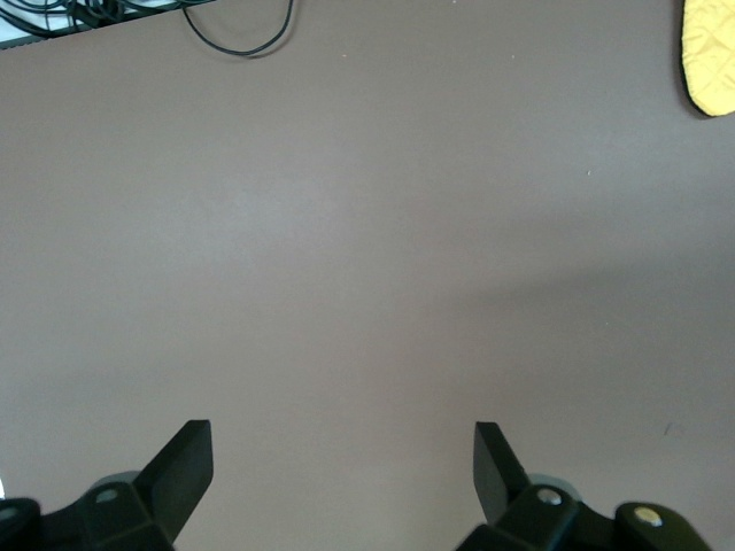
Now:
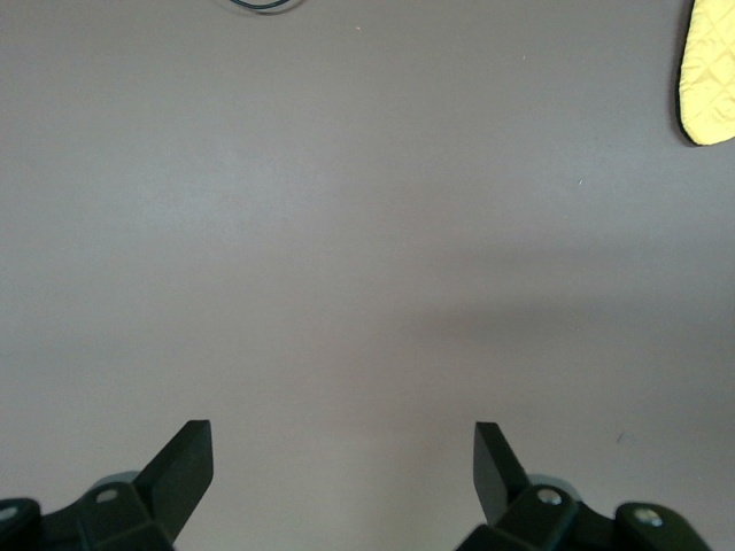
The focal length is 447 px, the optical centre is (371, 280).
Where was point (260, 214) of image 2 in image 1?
[274, 247]
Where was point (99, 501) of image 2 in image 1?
on the gripper
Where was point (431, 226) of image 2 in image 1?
[441, 237]
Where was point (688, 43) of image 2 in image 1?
[686, 13]
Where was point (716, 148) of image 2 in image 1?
[731, 117]
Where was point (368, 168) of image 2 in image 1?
[371, 189]
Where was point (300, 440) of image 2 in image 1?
[339, 459]
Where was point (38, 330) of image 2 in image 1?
[89, 378]
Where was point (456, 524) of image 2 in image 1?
hidden
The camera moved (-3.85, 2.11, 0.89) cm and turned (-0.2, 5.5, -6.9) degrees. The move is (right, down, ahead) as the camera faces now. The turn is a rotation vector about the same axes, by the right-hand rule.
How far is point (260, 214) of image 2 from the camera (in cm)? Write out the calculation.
Same point in image 1: (274, 247)
Lens distortion: small
Corrected for the turn = (274, 247) rotated by (0.2, -5.5, 6.9) degrees = (233, 230)
Disparity in x = 233 - 260 = -27 px
Pixels from centre = 233 - 371 = -138 px
Depth = (focal length · move right - pixels from centre · move ahead) / disparity = (447 · (-3.85) - (-138) · 0.89) / (-27) = (-1720.95 - (-122.82)) / (-27) = -1598.13 / (-27) = 59.2 cm
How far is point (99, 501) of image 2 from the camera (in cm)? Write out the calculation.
Same point in image 1: it moves with the camera, so can't triangulate
Depth ≈ 10.8 cm
